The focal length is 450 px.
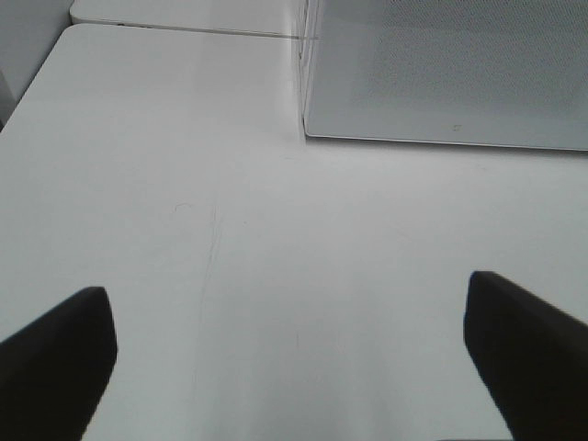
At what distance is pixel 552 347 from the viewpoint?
3.41 inches

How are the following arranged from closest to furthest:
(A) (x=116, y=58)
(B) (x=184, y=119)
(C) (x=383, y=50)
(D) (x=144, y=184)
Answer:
(C) (x=383, y=50) < (D) (x=144, y=184) < (B) (x=184, y=119) < (A) (x=116, y=58)

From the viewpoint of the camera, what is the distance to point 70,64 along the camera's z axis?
0.612 metres

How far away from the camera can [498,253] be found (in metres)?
0.449

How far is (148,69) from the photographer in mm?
617

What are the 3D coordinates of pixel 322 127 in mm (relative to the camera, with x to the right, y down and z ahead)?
(35, -83, 511)

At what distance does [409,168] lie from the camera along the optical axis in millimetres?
521

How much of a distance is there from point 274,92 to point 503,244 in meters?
0.335

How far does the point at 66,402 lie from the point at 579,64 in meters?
0.521

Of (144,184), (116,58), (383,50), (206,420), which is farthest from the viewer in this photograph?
(116,58)

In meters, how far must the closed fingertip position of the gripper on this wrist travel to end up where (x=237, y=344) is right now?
0.267

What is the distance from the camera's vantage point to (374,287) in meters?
0.415

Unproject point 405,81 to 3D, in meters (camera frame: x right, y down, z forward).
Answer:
(0.117, -0.123, 0.469)

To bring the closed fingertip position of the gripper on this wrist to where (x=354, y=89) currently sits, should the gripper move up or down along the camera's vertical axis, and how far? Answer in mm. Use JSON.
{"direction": "up", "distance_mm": 148}

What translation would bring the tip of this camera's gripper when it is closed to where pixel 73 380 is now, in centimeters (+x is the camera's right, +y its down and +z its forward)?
(-4.8, 0.8, -2.1)

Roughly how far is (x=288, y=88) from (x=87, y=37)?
0.305 m

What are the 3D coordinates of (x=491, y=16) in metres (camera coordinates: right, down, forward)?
(0.181, -0.168, 0.416)

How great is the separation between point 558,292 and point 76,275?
43.7cm

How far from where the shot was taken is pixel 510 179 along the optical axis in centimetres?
51.9

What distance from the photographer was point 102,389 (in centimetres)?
11.4

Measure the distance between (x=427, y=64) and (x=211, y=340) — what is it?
12.98 inches

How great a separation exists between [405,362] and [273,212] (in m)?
0.189

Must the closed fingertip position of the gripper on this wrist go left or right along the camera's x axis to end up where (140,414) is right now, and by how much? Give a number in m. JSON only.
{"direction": "left", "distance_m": 0.109}

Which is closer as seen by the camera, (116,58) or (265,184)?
(265,184)

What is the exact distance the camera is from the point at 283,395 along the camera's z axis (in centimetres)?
34.6

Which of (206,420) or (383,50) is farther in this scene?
(383,50)

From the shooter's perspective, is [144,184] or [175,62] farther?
[175,62]
